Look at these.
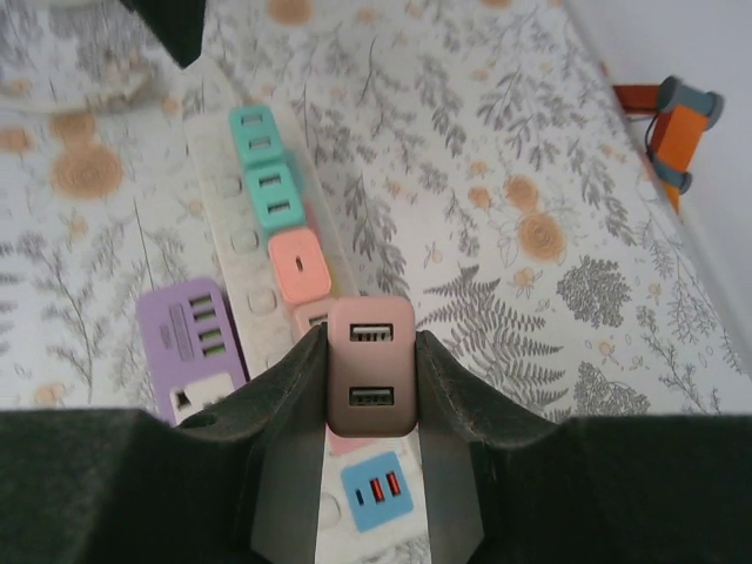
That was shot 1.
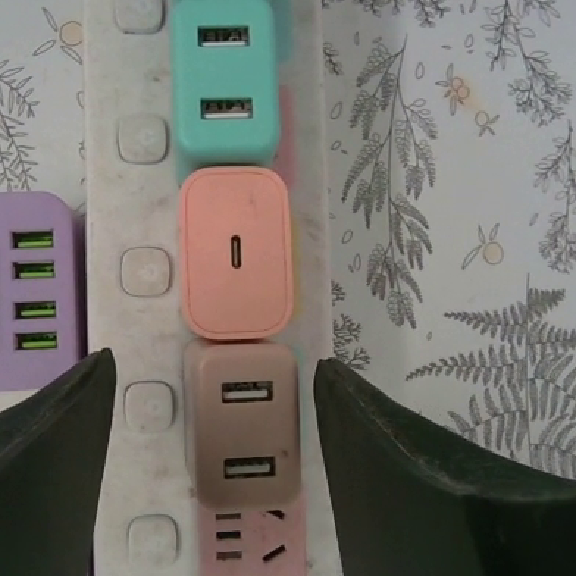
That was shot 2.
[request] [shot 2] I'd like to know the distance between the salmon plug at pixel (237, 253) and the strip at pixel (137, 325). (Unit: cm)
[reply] 5.3 cm
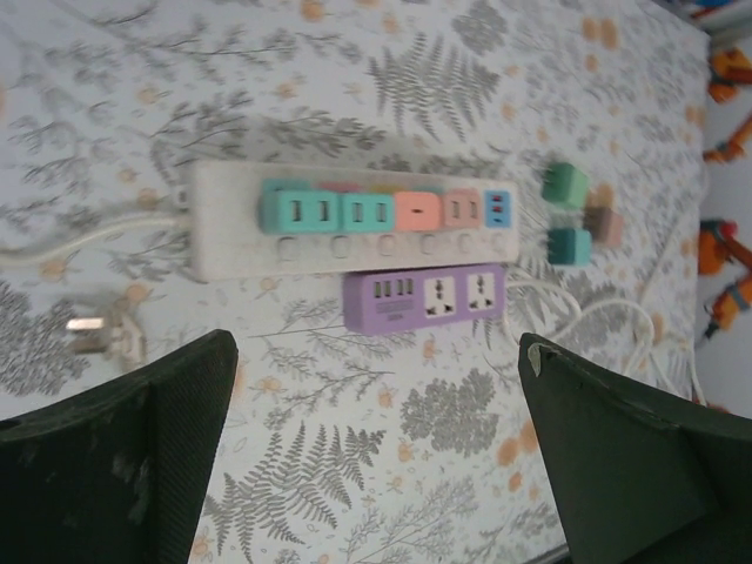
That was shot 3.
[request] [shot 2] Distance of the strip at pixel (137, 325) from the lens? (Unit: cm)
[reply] 18.0 cm
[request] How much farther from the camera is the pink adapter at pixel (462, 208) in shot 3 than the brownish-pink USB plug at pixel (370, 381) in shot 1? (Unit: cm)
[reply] 22.4 cm
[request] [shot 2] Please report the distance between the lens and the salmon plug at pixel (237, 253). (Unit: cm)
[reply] 14.1 cm
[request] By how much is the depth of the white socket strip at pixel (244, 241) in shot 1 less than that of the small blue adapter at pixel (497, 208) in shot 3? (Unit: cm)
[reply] 13.9 cm
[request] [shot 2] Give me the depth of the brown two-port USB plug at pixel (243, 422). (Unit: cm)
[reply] 13.7 cm
